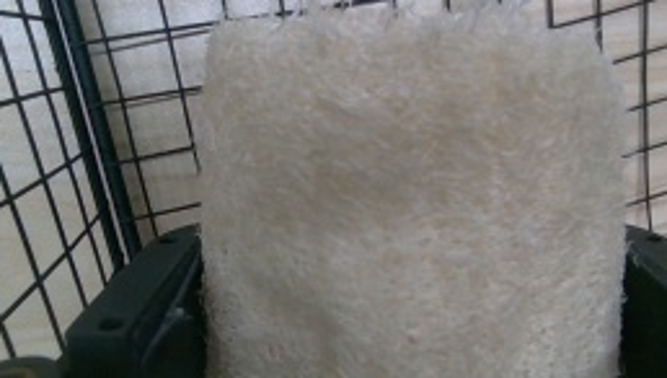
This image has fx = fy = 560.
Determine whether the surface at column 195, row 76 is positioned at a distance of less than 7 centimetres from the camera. No
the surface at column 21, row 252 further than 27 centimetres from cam No
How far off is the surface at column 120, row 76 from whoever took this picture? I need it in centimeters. 12.6 centimetres
